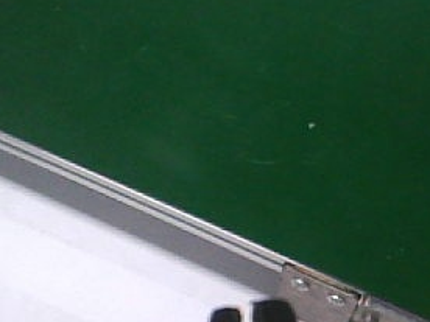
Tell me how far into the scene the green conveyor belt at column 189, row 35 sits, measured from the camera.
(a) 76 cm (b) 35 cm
b
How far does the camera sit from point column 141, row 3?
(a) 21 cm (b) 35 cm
b
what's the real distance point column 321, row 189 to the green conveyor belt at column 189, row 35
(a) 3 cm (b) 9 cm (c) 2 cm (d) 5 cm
b
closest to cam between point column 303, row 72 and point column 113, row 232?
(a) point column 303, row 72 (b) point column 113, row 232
a
